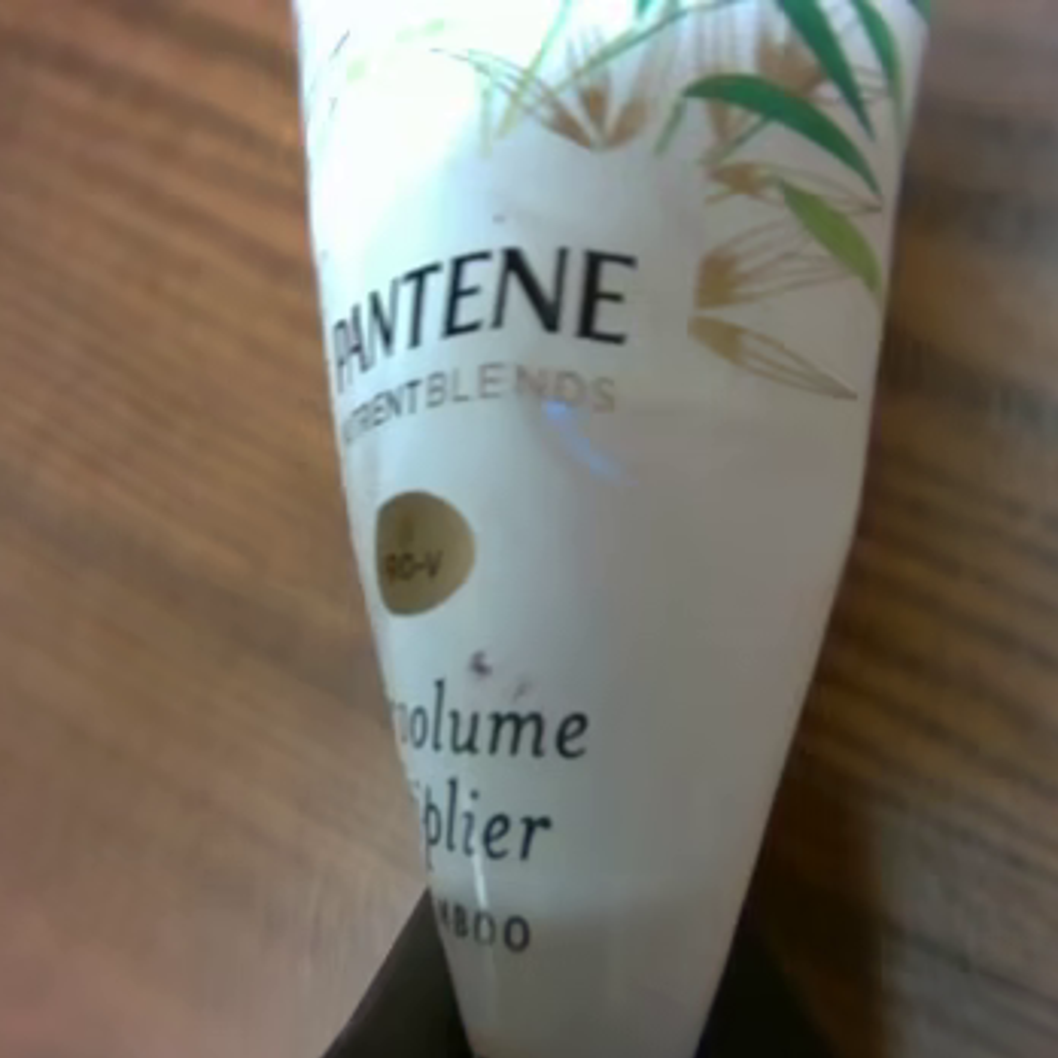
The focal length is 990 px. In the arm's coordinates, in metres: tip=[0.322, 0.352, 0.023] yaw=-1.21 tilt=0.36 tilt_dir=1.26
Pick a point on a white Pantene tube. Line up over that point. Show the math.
White Pantene tube: at (606, 168)
Where the gripper would land: (646, 781)
Offset right in the image ≈ 0.004 m
Offset up in the image ≈ 0.066 m
Image right, in the arm's axes = (cos(yaw), sin(yaw)) = (cos(-1.21), sin(-1.21)) = (0.353, -0.936)
Image up, in the arm's axes = (-sin(yaw), cos(yaw)) = (0.936, 0.353)
Move = offset right · image right + offset up · image up = 0.004 · (0.353, -0.936) + 0.066 · (0.936, 0.353) = (0.063, 0.020) m
Goal = tip + move = (0.322, 0.352) + (0.063, 0.020) = (0.385, 0.372) m
Length of the move = √(0.063² + 0.020²) = 0.066 m
Lined up already (within 0.02 m)? 0.066 ≥ 0.02, so no
